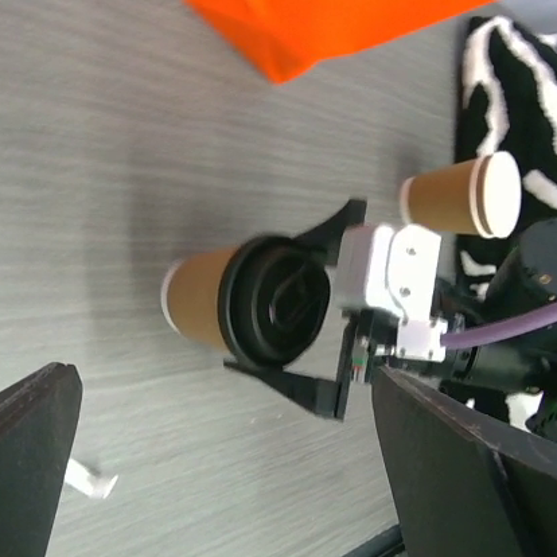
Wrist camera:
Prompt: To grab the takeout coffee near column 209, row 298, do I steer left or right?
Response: Left

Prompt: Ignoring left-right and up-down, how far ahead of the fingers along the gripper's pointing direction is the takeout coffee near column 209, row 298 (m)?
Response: About 0.134 meters

